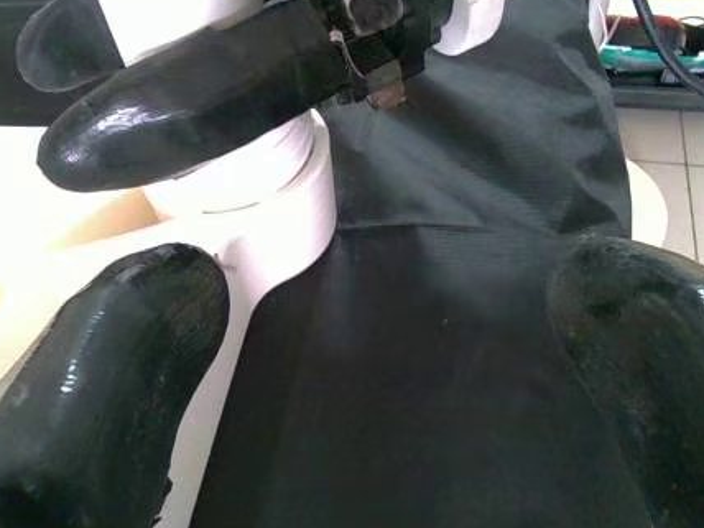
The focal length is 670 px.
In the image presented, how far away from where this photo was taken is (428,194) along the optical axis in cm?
25.0

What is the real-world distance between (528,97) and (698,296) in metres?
0.22

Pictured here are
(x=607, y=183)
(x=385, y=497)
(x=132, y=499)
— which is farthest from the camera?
(x=607, y=183)

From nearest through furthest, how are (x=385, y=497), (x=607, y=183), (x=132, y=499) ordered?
(x=132, y=499), (x=385, y=497), (x=607, y=183)

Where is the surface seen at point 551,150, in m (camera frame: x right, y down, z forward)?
(0.077, -0.044, 0.255)

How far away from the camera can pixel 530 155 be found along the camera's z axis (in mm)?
255

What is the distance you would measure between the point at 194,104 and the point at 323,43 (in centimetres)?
3.2

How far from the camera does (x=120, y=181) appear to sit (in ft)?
0.51

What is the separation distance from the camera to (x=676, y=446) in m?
0.07

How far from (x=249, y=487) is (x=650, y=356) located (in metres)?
0.14

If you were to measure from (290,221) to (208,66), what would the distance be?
7.8 cm

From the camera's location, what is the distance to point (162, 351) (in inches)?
3.08

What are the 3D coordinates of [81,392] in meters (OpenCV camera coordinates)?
(-0.026, 0.012, 0.064)

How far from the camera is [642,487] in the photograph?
0.08 m

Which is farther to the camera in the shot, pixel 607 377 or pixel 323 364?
pixel 323 364

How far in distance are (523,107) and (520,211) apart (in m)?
0.06

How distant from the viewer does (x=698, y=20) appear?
1031mm

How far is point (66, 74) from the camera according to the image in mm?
199

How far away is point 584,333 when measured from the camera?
0.09 meters

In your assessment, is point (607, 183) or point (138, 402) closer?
point (138, 402)

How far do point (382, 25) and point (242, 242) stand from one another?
8.8 centimetres

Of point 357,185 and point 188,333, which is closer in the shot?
point 188,333

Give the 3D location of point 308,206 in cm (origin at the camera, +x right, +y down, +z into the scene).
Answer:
(-1.4, -1.9, 21.7)
